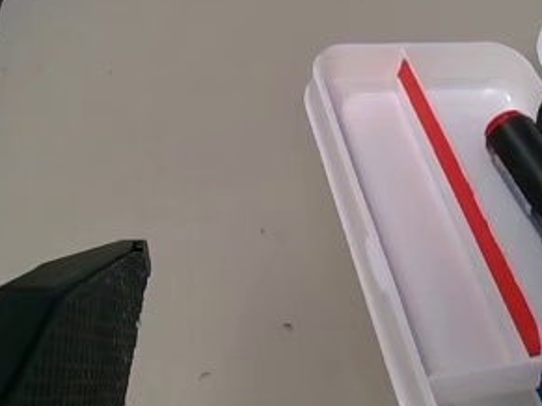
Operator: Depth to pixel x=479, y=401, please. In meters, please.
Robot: ~0.204 m.
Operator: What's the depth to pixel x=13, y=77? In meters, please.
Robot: ~0.283 m.
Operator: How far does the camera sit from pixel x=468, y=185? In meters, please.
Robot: ~0.241 m.
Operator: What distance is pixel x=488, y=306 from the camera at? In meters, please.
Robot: ~0.224 m.
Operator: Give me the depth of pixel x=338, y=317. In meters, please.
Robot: ~0.220 m.
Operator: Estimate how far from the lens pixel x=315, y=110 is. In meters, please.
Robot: ~0.254 m.
